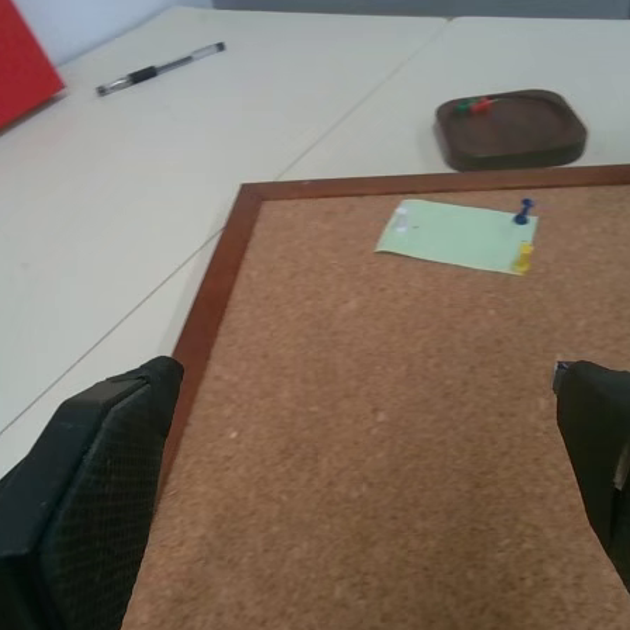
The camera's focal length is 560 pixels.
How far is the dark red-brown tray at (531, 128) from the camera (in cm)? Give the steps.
Actual size ≈ 9.0 cm
Opposite edges: (439, 134), (584, 126)
Size in pixels = √((584 − 439)² + (134 − 126)²) = 145 px
Distance from the camera = focal length × actual size / size in pixels = 560 × 9.0 / 145 = 34.8 cm
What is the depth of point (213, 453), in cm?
21.6
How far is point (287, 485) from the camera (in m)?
0.201
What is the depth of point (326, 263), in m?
0.290
